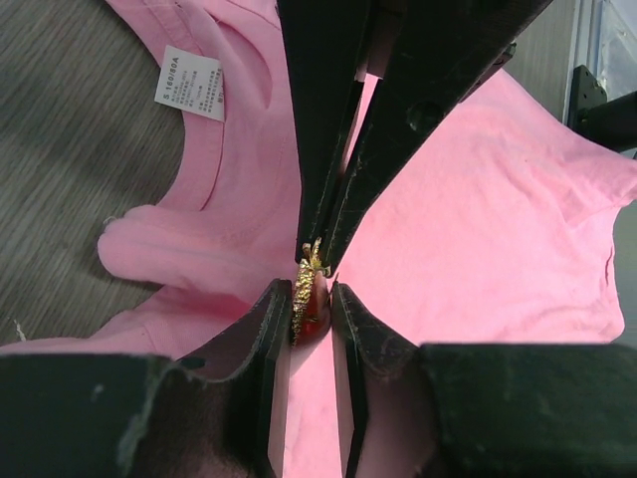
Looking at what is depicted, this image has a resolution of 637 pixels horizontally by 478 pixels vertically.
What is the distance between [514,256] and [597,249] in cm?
16.4

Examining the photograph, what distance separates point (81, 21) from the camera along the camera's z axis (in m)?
0.200

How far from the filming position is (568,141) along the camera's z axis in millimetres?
437

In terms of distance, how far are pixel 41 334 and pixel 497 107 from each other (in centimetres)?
40.4

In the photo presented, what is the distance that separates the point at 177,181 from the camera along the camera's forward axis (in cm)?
21.1

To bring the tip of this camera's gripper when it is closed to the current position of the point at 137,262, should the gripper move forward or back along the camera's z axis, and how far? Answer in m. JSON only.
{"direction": "forward", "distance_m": 0.029}

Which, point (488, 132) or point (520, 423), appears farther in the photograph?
point (488, 132)

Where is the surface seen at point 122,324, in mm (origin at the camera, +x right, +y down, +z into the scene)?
(-93, 39, 183)

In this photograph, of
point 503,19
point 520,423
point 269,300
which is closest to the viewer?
point 520,423

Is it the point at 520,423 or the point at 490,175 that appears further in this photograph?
the point at 490,175

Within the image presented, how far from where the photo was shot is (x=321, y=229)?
0.134 meters

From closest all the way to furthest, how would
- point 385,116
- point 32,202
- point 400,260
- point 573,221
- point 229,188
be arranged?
point 385,116 → point 32,202 → point 229,188 → point 400,260 → point 573,221

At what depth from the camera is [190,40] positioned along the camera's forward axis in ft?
0.742

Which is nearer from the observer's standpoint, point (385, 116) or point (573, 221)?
point (385, 116)

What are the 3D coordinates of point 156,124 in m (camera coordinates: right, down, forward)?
(-0.089, -0.063, 0.212)

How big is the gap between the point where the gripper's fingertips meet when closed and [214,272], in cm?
5.8

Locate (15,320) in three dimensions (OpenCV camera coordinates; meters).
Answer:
(-0.131, 0.034, 0.166)

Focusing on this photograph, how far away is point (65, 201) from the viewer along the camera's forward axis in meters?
0.183

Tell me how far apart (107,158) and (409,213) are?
0.670ft

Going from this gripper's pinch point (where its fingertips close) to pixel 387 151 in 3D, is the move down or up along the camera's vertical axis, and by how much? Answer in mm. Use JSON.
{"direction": "up", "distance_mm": 42}

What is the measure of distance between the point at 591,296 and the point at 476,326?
7.75 inches

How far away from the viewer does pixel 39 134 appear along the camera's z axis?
182mm

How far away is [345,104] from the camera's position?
97mm

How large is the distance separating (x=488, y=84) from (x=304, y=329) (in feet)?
1.133

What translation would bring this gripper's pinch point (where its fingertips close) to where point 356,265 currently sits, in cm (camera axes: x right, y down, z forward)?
(2.9, -0.2, 11.5)

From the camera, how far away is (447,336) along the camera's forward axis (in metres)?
0.299
